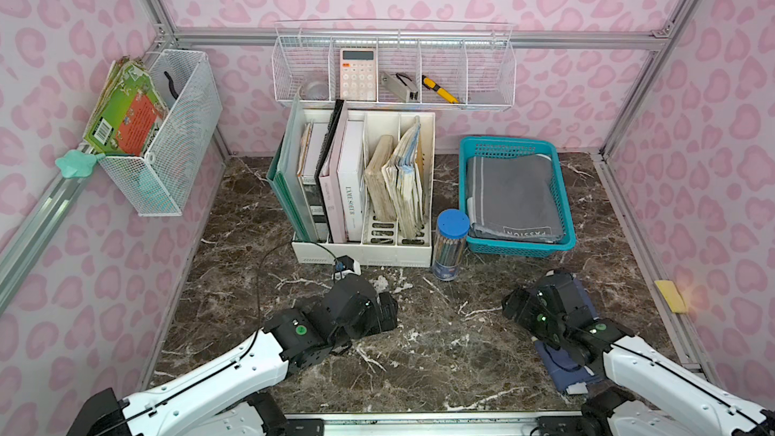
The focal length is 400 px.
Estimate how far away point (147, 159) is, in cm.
69.8
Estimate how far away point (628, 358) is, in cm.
56.2
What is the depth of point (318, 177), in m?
0.767
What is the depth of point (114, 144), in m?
0.717
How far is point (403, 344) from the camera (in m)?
0.864
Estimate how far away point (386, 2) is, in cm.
92.9
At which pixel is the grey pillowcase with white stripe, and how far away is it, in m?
(509, 197), 1.012 m
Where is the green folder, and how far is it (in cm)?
(283, 179), 77.3 cm
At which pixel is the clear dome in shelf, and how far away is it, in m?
(318, 90), 0.999 m
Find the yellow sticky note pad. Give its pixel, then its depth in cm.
(677, 304), 95.5 cm
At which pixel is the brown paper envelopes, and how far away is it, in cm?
(395, 188), 88.0 cm
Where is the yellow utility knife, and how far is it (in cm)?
(441, 90), 99.9 cm
